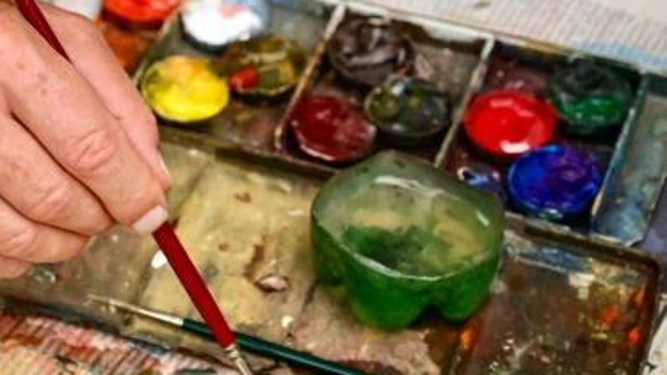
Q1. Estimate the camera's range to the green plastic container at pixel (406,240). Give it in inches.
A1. ~29.2 inches

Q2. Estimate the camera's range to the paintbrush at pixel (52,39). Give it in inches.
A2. ~27.7 inches

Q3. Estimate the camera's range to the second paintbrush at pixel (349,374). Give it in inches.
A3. ~28.5 inches

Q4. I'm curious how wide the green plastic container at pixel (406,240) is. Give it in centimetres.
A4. ~6.3 centimetres

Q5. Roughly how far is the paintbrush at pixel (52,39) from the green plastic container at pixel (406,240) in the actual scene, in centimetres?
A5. ~13.7 centimetres

